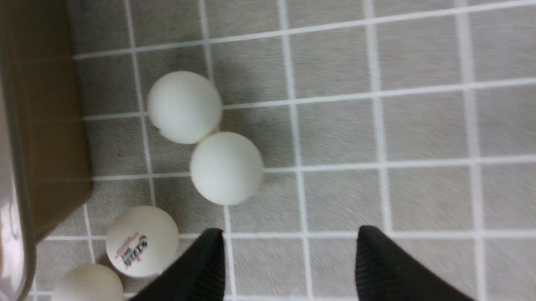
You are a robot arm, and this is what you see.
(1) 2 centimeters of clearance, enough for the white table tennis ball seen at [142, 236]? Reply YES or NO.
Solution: NO
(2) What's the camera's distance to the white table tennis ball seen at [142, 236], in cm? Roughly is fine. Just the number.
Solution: 21
